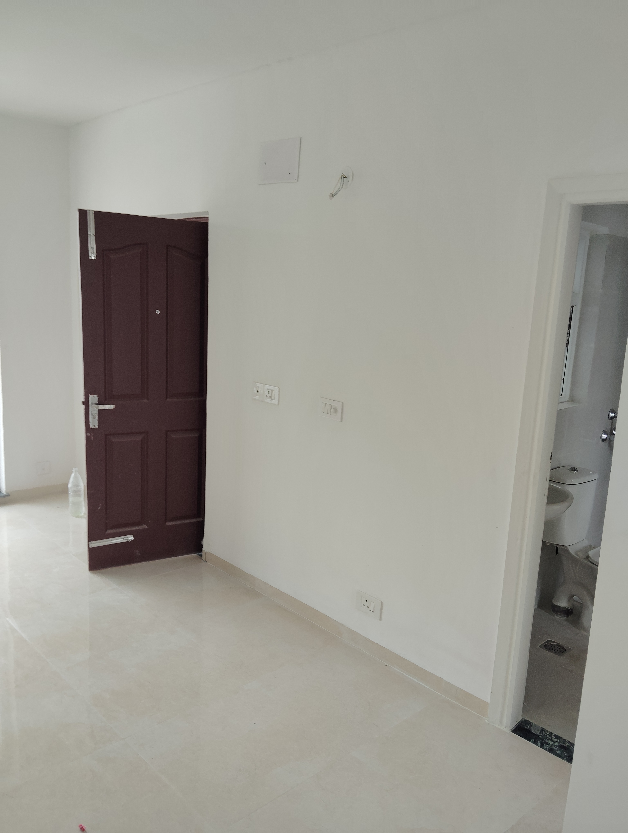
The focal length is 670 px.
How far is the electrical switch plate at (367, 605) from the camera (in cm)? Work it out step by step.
Opposite edges: (357, 591), (380, 619)
Actual span ≈ 17.4 cm
Span in pixels = √((380 - 357)² + (619 - 591)²) = 36 px
Distance = focal length · actual span / span in pixels = 670 · 17.4 / 36 = 323.8 cm
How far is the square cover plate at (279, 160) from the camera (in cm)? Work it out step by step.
Opposite edges: (278, 139), (278, 183)
Actual span ≈ 21.6 cm
Span in pixels = 183 - 139 = 44 px
Distance = focal length · actual span / span in pixels = 670 · 21.6 / 44 = 328.9 cm
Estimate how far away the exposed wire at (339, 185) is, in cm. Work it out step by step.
Opposite edges: (349, 167), (331, 199)
Actual span ≈ 16.6 cm
Span in pixels = √((349 - 331)² + (199 - 167)²) = 37 px
Distance = focal length · actual span / span in pixels = 670 · 16.6 / 37 = 300.6 cm
